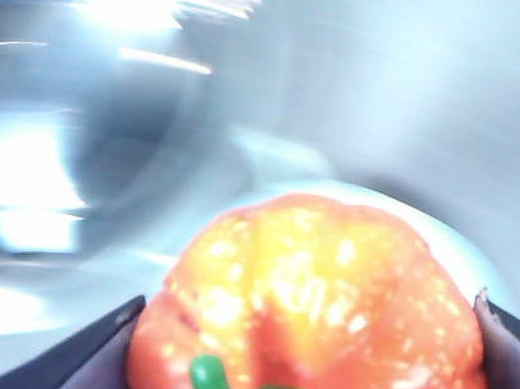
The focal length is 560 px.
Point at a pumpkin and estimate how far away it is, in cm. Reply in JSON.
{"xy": [307, 356], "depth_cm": 9.8}
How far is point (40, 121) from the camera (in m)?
0.328
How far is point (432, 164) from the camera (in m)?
0.375
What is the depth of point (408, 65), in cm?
37.8
